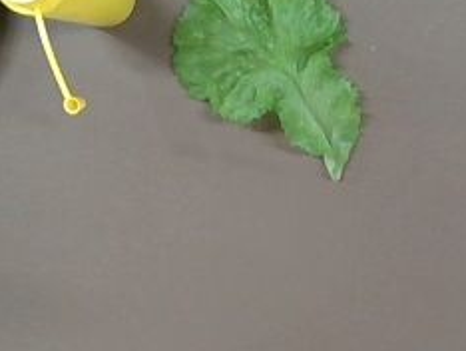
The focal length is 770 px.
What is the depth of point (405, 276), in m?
0.594
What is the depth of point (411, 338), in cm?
60.6
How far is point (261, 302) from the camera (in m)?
0.611
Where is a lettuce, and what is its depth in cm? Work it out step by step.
Pixel: (255, 34)
Opposite edges: (186, 6), (357, 99)
Size in the image = √((357 - 186)² + (99 - 6)²) = 195 px
True size ≈ 14.0 cm
Distance from the camera = focal length × true size / size in the image = 770 × 14.0 / 195 = 55.3 cm
